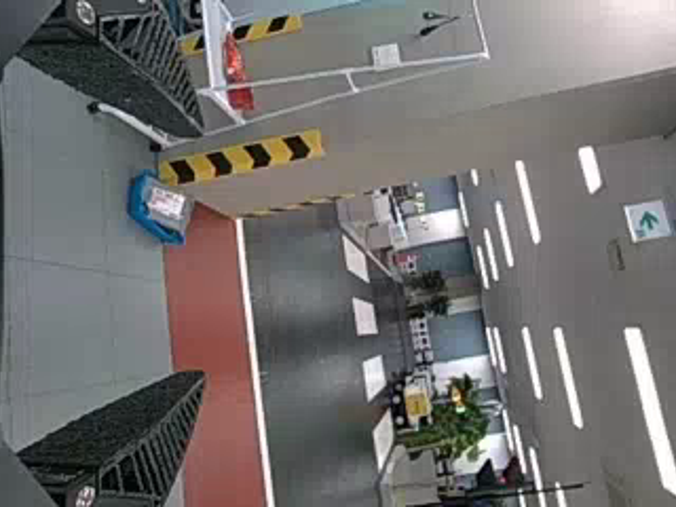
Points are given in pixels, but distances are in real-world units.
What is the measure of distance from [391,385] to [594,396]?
182.10 inches

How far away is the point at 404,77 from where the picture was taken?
2.065 meters

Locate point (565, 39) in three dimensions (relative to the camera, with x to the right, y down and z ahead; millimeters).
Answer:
(1005, -952, 1919)

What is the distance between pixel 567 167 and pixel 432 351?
1031.0 centimetres

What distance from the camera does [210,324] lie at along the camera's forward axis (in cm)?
251.4

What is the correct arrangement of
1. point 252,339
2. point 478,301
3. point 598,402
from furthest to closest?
1. point 478,301
2. point 598,402
3. point 252,339

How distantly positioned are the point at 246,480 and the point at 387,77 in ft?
7.285

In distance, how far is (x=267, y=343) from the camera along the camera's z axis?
324.0 cm

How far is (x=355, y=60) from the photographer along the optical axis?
2147 millimetres

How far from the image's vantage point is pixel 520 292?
8.007m

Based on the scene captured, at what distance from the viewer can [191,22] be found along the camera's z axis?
2.394 meters

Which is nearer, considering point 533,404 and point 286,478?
point 286,478

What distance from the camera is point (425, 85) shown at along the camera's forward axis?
2.034 m

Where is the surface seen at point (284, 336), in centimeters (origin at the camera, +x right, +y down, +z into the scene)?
(-40.1, 64.0, 358.5)

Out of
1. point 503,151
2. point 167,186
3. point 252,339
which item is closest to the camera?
point 167,186

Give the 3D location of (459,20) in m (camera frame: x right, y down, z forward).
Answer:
(0.561, -1.076, 2.049)

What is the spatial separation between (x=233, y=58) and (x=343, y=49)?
1.673 feet

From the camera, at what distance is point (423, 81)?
6.685 ft

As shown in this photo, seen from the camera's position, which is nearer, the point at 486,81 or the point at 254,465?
the point at 486,81

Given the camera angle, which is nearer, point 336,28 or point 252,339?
point 336,28

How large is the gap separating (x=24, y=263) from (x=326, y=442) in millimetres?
3270

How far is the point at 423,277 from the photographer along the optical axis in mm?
14013

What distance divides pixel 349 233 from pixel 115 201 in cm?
563.9
